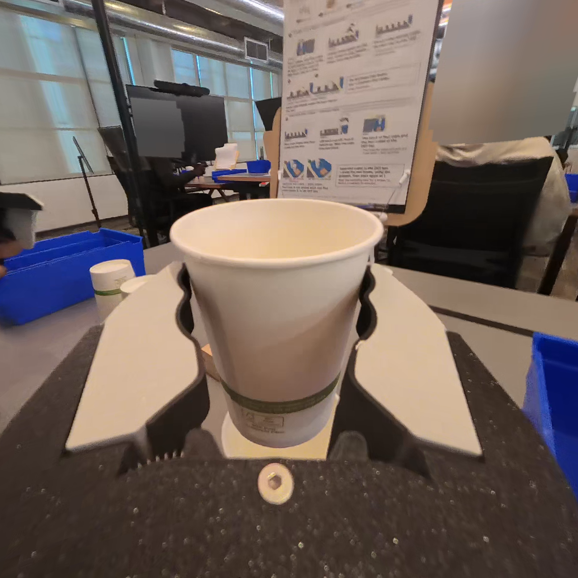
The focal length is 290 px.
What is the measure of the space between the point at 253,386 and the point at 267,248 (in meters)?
0.08

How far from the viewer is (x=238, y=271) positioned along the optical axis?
92 mm

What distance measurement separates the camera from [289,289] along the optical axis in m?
0.10

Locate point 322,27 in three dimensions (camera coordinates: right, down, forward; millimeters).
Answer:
(60, -492, 533)

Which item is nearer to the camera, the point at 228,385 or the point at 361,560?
the point at 361,560

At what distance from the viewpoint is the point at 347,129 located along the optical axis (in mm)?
551

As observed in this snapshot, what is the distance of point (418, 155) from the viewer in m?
0.50

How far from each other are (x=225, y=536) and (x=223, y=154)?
3.57 m

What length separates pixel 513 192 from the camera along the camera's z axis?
1.04 metres

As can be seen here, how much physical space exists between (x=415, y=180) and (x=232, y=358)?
514mm

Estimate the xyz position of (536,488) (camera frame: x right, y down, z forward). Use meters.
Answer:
(0.045, 0.036, 0.056)

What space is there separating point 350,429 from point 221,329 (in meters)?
0.06

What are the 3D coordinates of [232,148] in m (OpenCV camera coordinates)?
(-0.639, -1.549, 3.099)

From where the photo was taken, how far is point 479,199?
3.668 feet

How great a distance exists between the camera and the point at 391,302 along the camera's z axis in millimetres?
101

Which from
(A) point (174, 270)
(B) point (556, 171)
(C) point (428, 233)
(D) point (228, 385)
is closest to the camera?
(A) point (174, 270)

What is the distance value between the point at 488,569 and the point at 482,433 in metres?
0.03

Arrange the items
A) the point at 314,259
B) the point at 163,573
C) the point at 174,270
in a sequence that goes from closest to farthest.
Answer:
1. the point at 163,573
2. the point at 314,259
3. the point at 174,270

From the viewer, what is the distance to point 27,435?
5.7cm

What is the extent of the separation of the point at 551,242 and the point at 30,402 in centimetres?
380.2

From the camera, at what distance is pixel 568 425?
0.31m

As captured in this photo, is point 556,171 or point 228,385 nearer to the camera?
point 228,385

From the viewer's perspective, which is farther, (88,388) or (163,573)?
(88,388)
